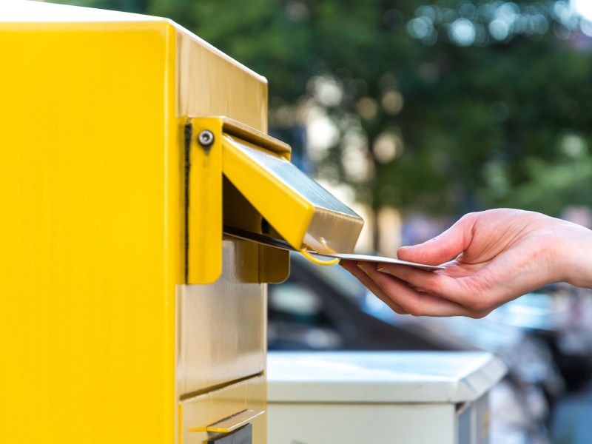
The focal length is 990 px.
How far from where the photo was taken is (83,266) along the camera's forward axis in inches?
52.1

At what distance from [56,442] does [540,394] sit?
7456mm

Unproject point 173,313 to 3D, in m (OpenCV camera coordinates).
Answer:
(-0.16, 0.12, 1.32)

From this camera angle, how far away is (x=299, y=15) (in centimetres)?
1812

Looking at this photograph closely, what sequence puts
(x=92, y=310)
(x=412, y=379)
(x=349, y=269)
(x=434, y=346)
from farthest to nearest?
(x=434, y=346) → (x=412, y=379) → (x=349, y=269) → (x=92, y=310)

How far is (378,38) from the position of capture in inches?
680

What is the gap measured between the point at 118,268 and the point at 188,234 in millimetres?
106

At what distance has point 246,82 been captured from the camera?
167 centimetres

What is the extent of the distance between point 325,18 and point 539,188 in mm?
5313

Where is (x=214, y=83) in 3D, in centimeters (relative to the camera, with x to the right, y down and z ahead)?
(-12, -21, 149)

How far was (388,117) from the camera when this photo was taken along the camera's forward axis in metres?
19.6

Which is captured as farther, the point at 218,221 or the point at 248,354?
the point at 248,354

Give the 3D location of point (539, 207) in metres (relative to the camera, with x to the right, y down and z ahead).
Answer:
(4.57, -0.27, 18.50)

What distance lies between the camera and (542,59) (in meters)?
17.7

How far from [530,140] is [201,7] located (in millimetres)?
6634

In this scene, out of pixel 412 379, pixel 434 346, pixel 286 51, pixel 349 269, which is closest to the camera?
pixel 349 269

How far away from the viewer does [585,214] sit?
9.95 metres

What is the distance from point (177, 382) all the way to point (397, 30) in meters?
16.8

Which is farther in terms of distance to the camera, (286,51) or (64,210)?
(286,51)

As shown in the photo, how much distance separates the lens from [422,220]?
982 inches

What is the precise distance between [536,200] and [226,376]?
17.7 meters

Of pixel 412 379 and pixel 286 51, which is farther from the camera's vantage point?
pixel 286 51

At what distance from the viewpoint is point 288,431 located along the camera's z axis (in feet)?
7.72
